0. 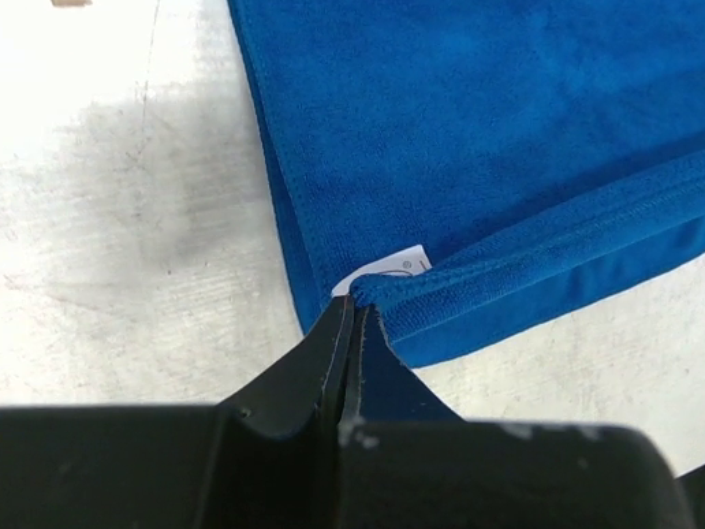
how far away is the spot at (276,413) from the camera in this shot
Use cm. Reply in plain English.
The z-distance from the camera to the spot at (276,413) is 7.4 cm.

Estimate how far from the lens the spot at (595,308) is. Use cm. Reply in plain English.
Judging by eye, the spot at (595,308) is 32.1 cm from the camera.

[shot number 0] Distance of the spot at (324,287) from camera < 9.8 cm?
No.

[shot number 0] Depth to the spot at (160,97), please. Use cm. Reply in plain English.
The distance between the camera and the spot at (160,97) comes out to 20.4 cm.

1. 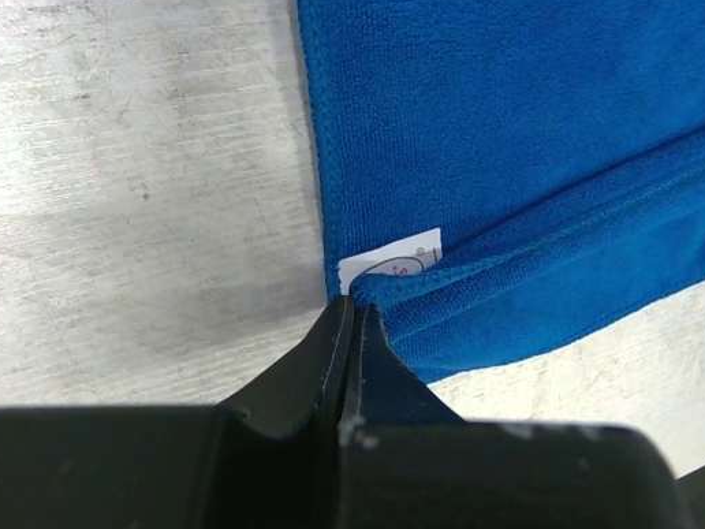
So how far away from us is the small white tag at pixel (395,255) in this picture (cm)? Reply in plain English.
The small white tag at pixel (395,255) appears at a camera distance of 16.5 cm.

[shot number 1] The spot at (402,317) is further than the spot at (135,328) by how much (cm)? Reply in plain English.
Taking the spot at (135,328) as the reference, the spot at (402,317) is farther away by 2.3 cm.

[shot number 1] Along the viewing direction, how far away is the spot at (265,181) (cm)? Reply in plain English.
The camera is separated from the spot at (265,181) by 14.4 cm.

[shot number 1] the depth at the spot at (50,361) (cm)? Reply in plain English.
The spot at (50,361) sits 14.5 cm from the camera.

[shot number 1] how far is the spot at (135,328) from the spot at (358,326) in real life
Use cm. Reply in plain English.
Going straight from the spot at (358,326) to the spot at (135,328) covers 6.8 cm.

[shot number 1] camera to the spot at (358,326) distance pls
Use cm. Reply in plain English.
The spot at (358,326) appears at a camera distance of 12.0 cm.

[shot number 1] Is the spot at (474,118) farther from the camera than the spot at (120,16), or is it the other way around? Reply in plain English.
Comparing the spot at (120,16) and the spot at (474,118), the more distant object is the spot at (474,118).

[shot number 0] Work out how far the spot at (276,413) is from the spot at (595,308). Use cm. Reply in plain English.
distance from the spot at (276,413) to the spot at (595,308) is roughly 29.4 cm

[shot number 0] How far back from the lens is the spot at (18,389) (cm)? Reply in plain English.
From the lens, the spot at (18,389) is about 21.4 cm away.

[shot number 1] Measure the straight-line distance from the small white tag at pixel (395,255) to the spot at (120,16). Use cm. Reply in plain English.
The 3D distance between the small white tag at pixel (395,255) and the spot at (120,16) comes to 9.5 cm.

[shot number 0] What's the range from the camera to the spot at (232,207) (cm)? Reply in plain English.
Looking through the camera, the spot at (232,207) is about 22.5 cm away.

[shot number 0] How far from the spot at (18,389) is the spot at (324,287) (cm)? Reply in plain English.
The distance of the spot at (324,287) from the spot at (18,389) is about 12.6 cm.

